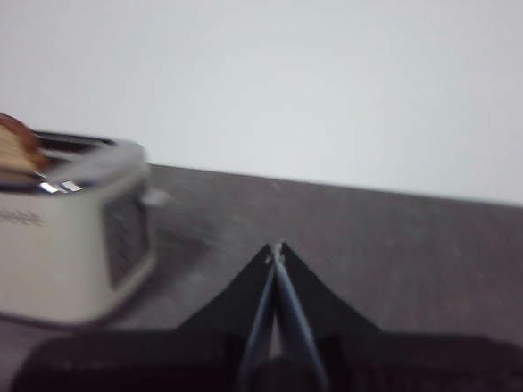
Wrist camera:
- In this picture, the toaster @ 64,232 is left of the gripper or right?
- Left.
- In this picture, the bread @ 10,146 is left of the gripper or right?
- Left.
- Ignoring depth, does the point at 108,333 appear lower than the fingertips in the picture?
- Yes.
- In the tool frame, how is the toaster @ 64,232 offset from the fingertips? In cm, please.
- Left 19.9 cm / down 11.5 cm / forward 23.3 cm.
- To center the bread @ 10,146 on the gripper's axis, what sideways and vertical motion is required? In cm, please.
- Left 26.6 cm / down 4.7 cm.
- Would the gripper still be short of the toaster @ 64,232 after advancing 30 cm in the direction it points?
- No.
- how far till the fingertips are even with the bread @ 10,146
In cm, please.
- 28.4 cm.
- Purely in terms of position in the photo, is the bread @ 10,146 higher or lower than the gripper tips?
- Higher.
